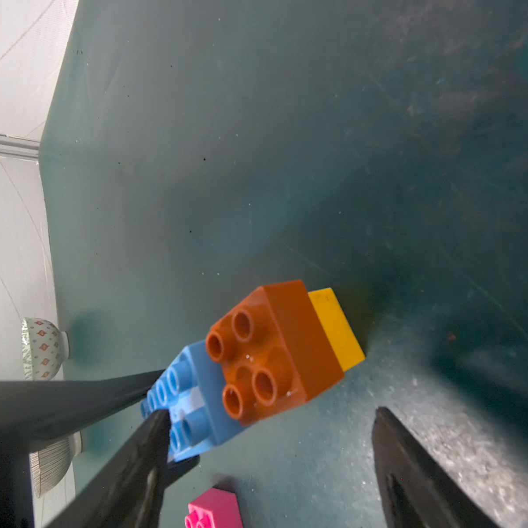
The separation between the fingertips and the pink brick measures 13.0 centimeters.
